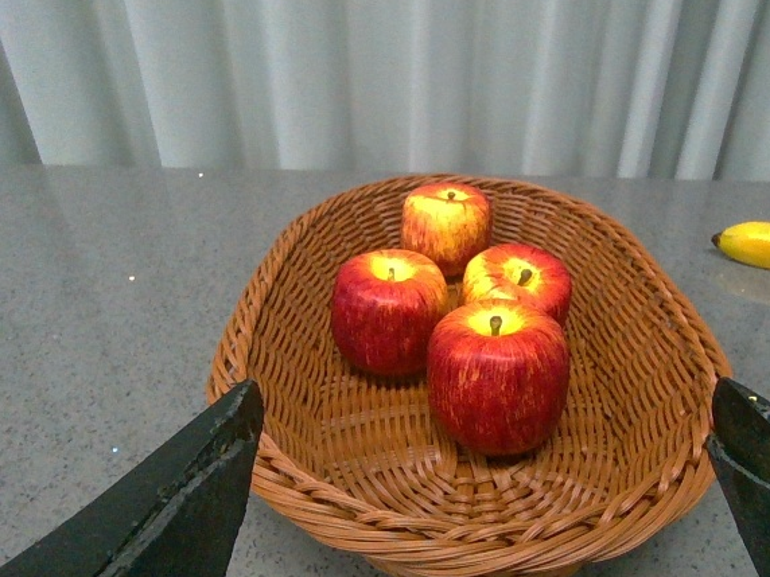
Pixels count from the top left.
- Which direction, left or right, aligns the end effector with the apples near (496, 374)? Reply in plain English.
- Relative to the end effector, the apples near (496, 374) falls on the right.
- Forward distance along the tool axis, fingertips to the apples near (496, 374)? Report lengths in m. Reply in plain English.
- In the pointing direction, the distance still to close between the jaws and the apples near (496, 374) is 0.100 m.
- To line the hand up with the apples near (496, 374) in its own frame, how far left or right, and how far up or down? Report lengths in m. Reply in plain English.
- To center the apples near (496, 374) on the tool axis, the gripper moves 0.019 m right and 0.081 m down.
